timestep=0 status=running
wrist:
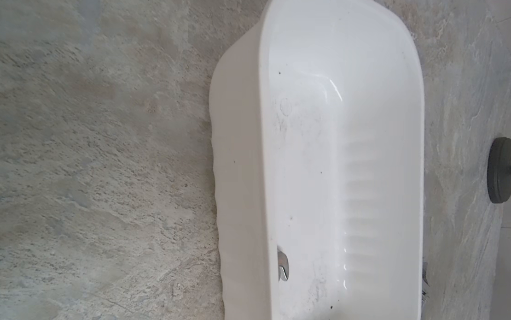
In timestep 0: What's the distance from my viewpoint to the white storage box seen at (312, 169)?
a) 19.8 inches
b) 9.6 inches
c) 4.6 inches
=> b
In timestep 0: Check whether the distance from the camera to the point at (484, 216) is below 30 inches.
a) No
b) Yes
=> b
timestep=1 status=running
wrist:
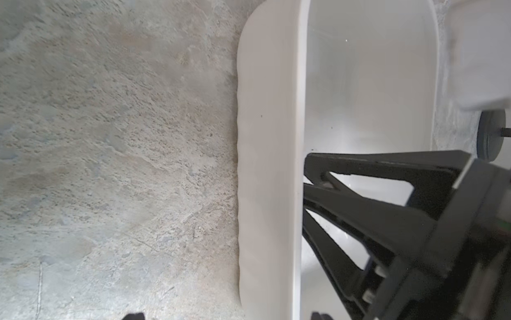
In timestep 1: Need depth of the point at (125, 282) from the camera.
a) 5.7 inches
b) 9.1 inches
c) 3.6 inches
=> a
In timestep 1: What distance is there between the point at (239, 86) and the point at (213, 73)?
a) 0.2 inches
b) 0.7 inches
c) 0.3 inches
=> b
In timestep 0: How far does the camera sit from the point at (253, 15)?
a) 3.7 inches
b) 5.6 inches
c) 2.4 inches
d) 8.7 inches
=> d
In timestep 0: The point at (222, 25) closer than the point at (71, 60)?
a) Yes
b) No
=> b
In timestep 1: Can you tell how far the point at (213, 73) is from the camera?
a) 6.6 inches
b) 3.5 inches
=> a
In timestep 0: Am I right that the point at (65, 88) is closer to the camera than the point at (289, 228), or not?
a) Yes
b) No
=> a
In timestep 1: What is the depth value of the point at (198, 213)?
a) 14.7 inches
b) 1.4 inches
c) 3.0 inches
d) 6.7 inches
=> d
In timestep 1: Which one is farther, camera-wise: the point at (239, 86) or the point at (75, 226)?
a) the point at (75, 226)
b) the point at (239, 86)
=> b
